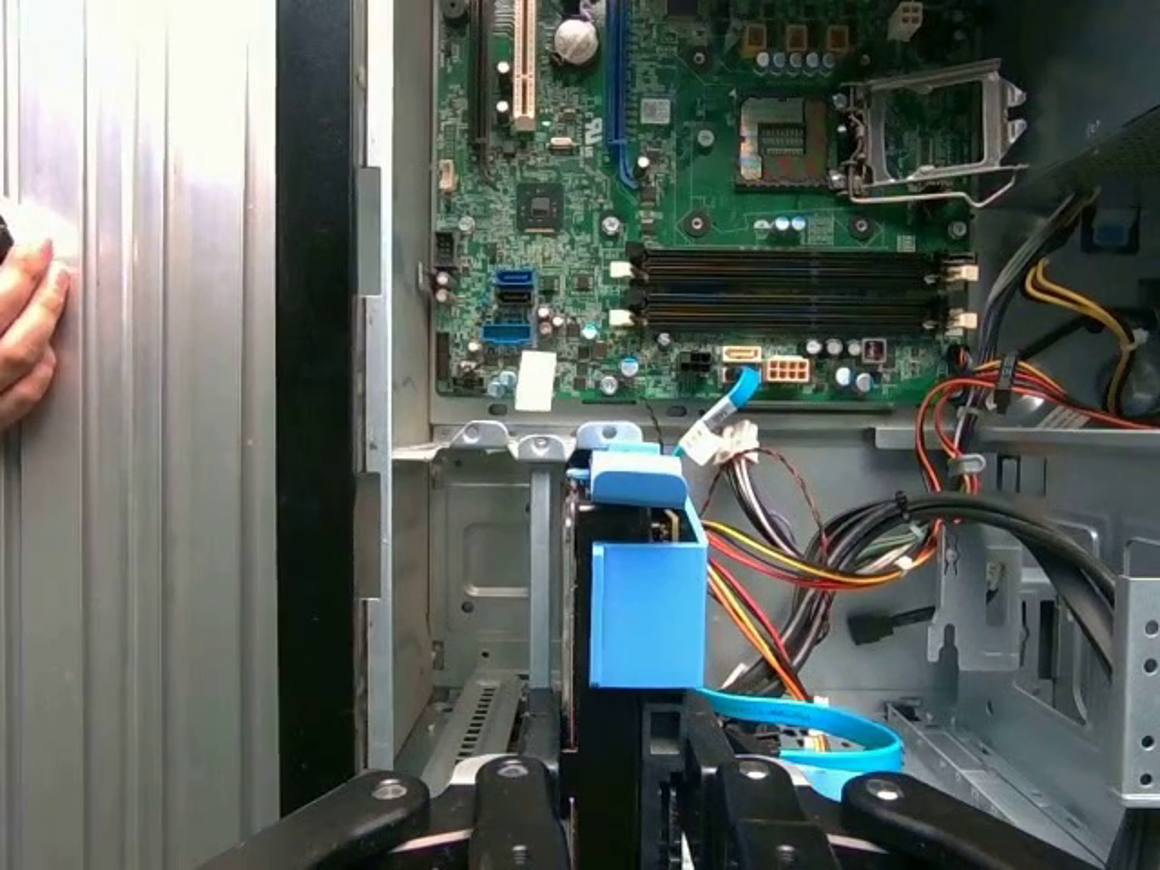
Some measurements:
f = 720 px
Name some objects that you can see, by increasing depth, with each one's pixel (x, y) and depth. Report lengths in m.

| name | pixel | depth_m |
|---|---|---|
| black cable bundle | [1082, 582] | 0.234 |
| metal computer case | [1001, 702] | 0.297 |
| metal CPU socket bracket | [869, 100] | 0.315 |
| green computer motherboard | [647, 196] | 0.321 |

